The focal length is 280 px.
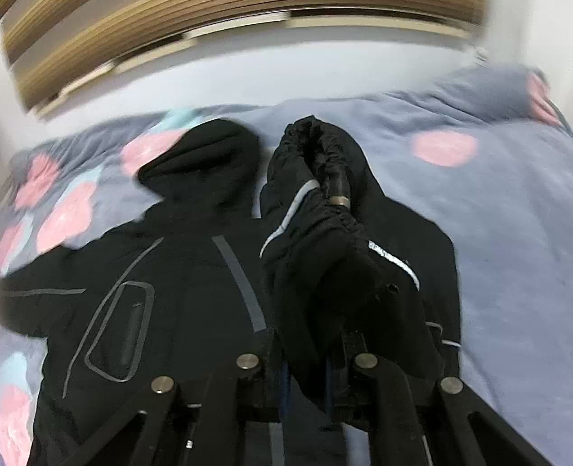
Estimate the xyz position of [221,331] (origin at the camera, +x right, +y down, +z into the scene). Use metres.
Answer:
(-0.092, 0.135, 0.360)

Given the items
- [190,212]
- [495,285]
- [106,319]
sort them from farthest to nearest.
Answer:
[190,212], [106,319], [495,285]

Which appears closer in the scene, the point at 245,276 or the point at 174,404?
the point at 174,404

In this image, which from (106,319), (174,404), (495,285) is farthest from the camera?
(106,319)

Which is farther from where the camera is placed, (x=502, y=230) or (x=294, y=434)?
(x=502, y=230)

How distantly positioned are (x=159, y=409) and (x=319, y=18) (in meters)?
0.659

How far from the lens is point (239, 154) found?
48.7 centimetres

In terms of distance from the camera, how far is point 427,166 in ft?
1.548

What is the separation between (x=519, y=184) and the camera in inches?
13.32

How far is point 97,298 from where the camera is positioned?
410 mm

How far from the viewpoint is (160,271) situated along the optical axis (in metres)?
0.435

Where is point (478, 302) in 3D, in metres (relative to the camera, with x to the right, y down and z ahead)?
(0.267, 0.096, 0.310)

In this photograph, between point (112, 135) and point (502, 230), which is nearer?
point (502, 230)

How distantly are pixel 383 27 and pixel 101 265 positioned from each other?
79.8 centimetres

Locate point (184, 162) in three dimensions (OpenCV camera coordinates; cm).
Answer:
(-20.8, -14.2, 52.3)

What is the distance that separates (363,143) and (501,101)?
33.1 cm

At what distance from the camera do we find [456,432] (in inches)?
1.76

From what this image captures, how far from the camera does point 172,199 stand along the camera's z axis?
518 millimetres

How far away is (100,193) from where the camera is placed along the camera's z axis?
24.38 inches

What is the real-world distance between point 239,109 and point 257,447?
0.747 meters

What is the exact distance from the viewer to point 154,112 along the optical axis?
27.84 inches

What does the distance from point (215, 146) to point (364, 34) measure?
0.435 metres

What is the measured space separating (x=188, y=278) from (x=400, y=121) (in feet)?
1.753
